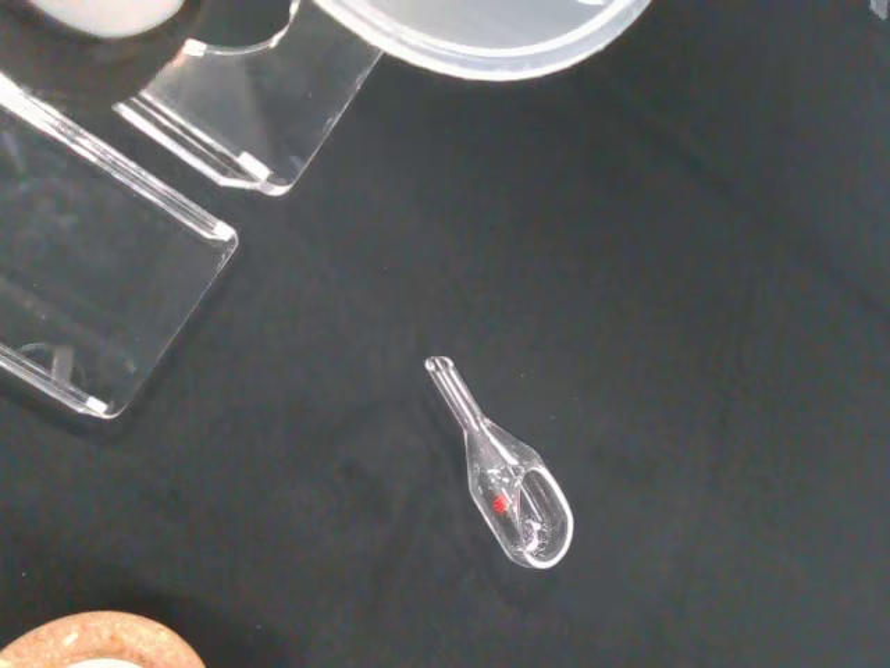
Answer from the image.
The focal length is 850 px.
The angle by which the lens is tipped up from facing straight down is 35°.
